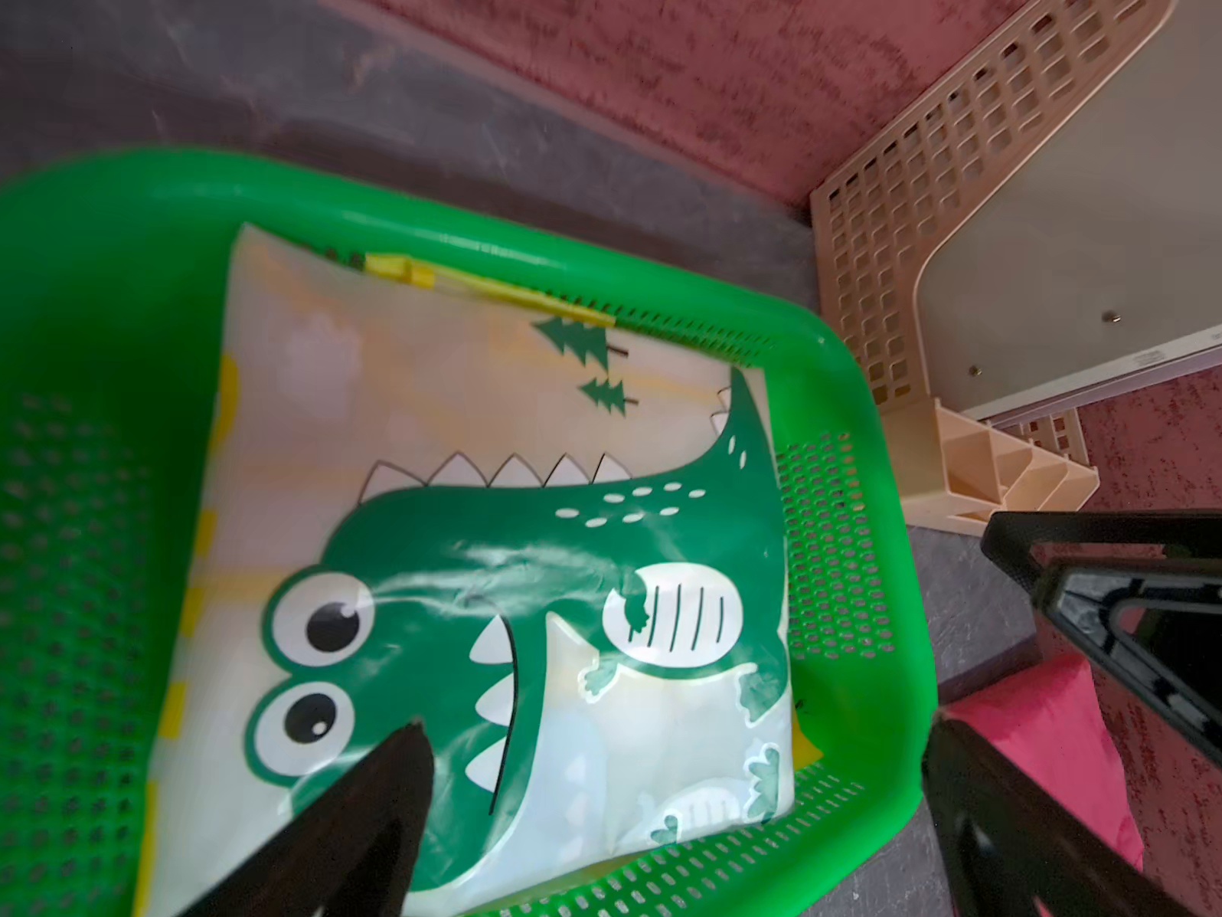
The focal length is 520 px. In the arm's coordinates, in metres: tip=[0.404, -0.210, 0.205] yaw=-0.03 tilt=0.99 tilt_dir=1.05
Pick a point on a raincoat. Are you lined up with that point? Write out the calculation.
Raincoat: at (507, 558)
Going straight down, the gripper lands at: (494, 707)
Gap right in the picture ≈ -0.005 m (measured in the arm's xy plane; from this camera angle, the point appears right of the landing spot)
Gap up in the picture ≈ 0.047 m
Picture right, in the arm's axes = (cos(yaw), sin(yaw)) = (cos(-0.03), sin(-0.03)) = (1.000, -0.030)
Picture up, in the arm's axes = (-sin(yaw), cos(yaw)) = (0.030, 1.000)
Move = gap right × picture right + gap up × picture up = -0.005 × (1.000, -0.030) + 0.047 × (0.030, 1.000) = (-0.004, 0.047) m
Goal = tip + move = (0.404, -0.210) + (-0.004, 0.047) = (0.400, -0.163) m
Distance to move = √((-0.004)² + 0.047²) = 0.047 m
Lined up (within 0.02 m)? 0.047 ≥ 0.02, so no
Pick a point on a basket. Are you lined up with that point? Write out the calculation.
Basket: at (855, 374)
Going straight down, the gripper lands at: (494, 707)
Gap right in the picture ≈ 0.203 m
Gap up in the picture ≈ 0.177 m
Picture right, in the arm's axes = (cos(yaw), sin(yaw)) = (cos(-0.03), sin(-0.03)) = (1.000, -0.030)
Picture up, in the arm's axes = (-sin(yaw), cos(yaw)) = (0.030, 1.000)
Move = gap right × picture right + gap up × picture up = 0.203 × (1.000, -0.030) + 0.177 × (0.030, 1.000) = (0.208, 0.171) m
Goal = tip + move = (0.404, -0.210) + (0.208, 0.171) = (0.612, -0.039) m
Distance to move = √(0.208² + 0.171²) = 0.269 m
Lined up (within 0.02 m)? 0.269 ≥ 0.02, so no
